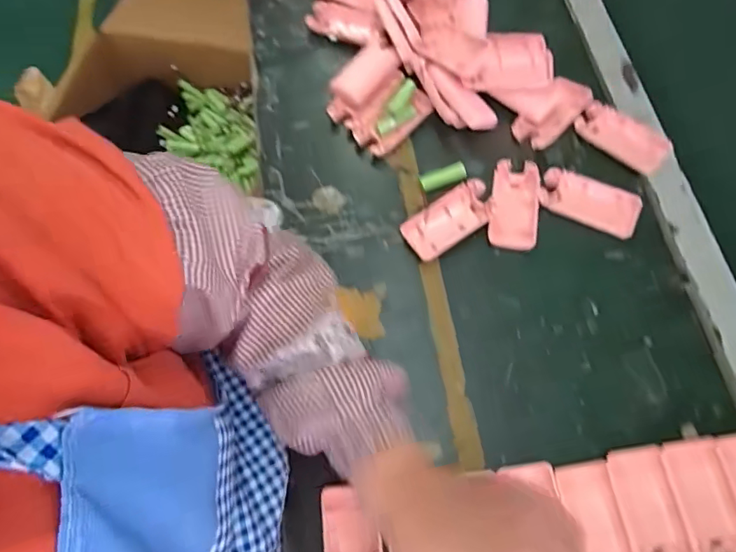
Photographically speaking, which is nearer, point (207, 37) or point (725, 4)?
point (207, 37)

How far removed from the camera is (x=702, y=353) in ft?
1.47

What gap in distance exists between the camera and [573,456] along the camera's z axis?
40.8 cm

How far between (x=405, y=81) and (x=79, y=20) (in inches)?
71.02

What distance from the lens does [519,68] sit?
1.786 feet

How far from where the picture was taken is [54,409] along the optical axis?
174mm

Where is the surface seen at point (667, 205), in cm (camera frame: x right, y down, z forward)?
(30.4, -7.2, 50.2)

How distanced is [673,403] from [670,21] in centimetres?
102.7

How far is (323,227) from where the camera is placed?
517 millimetres

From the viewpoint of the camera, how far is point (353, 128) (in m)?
0.54

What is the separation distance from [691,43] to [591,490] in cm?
114.9

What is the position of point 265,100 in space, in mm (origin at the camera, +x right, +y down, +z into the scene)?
(-120, -205, 579)

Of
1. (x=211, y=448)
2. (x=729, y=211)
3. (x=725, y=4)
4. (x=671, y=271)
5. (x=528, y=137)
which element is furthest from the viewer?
(x=729, y=211)

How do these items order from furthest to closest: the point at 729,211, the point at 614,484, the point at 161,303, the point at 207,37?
the point at 729,211 > the point at 207,37 > the point at 614,484 > the point at 161,303

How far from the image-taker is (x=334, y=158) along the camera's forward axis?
1.827 feet

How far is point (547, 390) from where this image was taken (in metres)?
0.44

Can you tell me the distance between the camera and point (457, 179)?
0.52 m

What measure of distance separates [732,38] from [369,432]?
1296 mm

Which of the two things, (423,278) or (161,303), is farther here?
(423,278)

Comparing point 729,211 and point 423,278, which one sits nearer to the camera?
point 423,278

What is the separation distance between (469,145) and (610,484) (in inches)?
14.22

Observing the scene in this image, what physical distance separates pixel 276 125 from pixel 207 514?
0.43 meters

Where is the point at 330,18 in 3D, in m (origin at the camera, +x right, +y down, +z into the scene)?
(-0.048, -0.324, 0.624)
